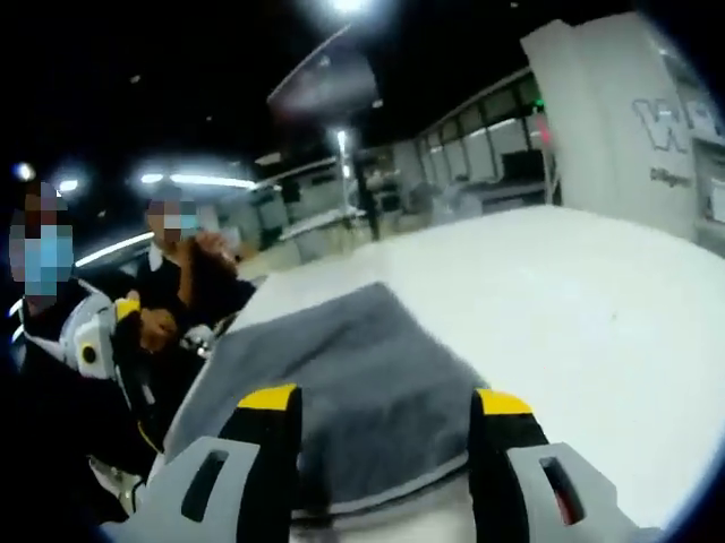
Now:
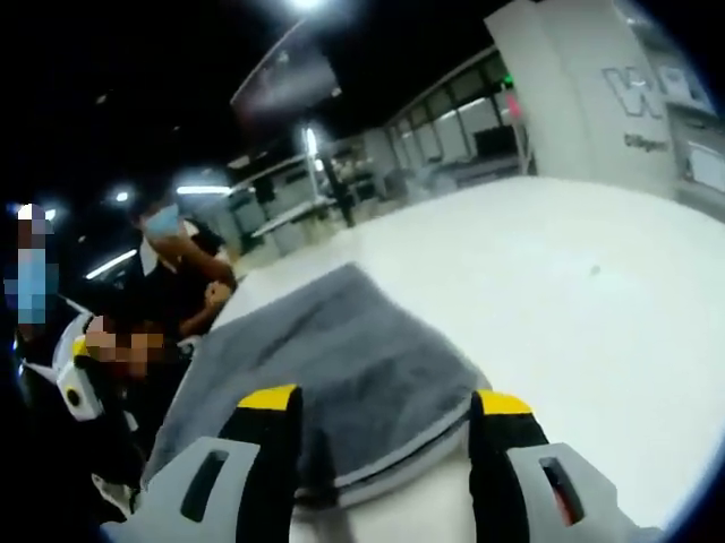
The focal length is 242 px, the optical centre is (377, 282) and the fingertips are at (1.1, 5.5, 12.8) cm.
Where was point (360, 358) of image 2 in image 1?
[391, 383]
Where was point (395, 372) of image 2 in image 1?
[425, 402]
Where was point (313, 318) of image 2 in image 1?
[342, 337]
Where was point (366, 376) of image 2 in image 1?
[397, 406]
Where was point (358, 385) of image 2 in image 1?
[389, 415]
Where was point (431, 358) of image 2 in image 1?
[459, 390]
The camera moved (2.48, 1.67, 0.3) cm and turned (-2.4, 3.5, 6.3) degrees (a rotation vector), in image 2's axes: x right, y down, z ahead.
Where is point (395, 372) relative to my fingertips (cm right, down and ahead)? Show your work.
Same point in image 1: (425, 402)
Lens distortion: too large to triangulate
Depth by eye ≈ 17.9 cm
Right of the camera ≈ 1.4 cm
Down from the camera ≈ 7.0 cm
From the fingertips = (right, down, depth) - fingertips = (1.4, 7.0, 17.9) - (1.1, 5.5, 12.8) = (0.3, 1.5, 5.1) cm
If I closed now, would that point be between the fingertips? no
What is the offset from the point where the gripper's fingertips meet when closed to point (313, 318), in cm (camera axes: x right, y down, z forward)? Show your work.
Same point in image 1: (342, 337)
Lens distortion: too large to triangulate
Depth by eye ≈ 31.2 cm
Right of the camera ≈ -8.6 cm
Down from the camera ≈ 4.8 cm
From the fingertips = (right, down, depth) - fingertips = (-8.6, 4.8, 31.2) - (1.1, 5.5, 12.8) = (-9.7, -0.7, 18.4) cm
If I closed now, would that point be between the fingertips? no
